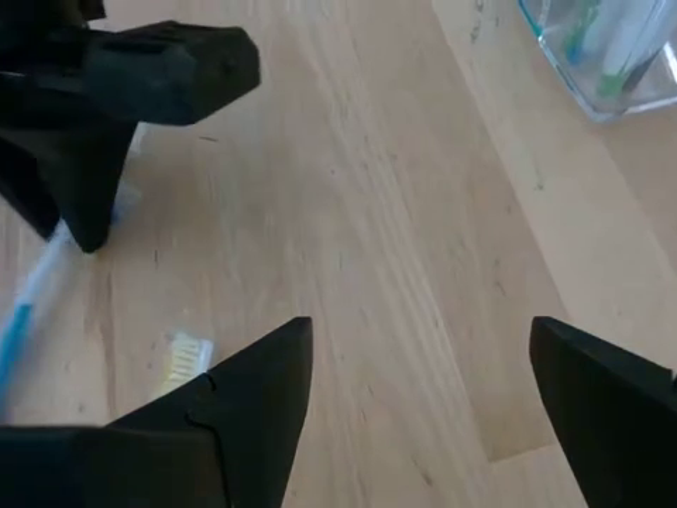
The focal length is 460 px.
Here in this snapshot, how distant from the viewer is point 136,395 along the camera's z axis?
0.194 meters

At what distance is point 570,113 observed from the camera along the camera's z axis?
0.662 ft

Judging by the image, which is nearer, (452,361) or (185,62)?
(185,62)

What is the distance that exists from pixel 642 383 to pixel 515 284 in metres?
0.115

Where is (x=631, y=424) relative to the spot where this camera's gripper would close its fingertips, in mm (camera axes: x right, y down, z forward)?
(25, 7, -42)

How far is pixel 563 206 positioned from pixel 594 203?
0.042ft

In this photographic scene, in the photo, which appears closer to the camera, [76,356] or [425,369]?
[425,369]

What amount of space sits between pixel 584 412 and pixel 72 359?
0.672ft

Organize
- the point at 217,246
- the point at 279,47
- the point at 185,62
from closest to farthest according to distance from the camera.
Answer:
1. the point at 185,62
2. the point at 217,246
3. the point at 279,47

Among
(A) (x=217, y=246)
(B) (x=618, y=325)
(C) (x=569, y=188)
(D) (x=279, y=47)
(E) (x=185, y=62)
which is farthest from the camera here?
(D) (x=279, y=47)

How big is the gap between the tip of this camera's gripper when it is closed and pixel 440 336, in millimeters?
73

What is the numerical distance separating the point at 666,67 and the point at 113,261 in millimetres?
275

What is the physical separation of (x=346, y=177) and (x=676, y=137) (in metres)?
0.148

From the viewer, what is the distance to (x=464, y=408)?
0.542 feet

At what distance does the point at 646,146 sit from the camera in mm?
188

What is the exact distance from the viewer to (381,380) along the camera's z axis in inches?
6.91

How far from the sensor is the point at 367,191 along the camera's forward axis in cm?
20.8

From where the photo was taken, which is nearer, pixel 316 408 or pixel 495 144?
pixel 316 408

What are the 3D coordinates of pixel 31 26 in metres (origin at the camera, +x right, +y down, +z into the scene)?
(-0.103, -0.077, 0.162)

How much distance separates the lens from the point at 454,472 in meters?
0.158

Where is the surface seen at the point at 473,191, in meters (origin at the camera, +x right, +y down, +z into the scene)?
(0.060, -0.028, 0.197)

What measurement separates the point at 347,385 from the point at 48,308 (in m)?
0.144

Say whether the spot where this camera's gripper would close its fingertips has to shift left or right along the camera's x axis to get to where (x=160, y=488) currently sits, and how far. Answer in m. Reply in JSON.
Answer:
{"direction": "left", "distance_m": 0.038}

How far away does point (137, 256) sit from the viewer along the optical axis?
0.220 meters

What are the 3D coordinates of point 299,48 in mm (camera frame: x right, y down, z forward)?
(-20, -111, 250)

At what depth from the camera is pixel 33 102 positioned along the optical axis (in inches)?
6.64

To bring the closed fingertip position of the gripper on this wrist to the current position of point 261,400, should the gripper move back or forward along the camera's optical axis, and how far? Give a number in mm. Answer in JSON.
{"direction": "back", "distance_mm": 35}
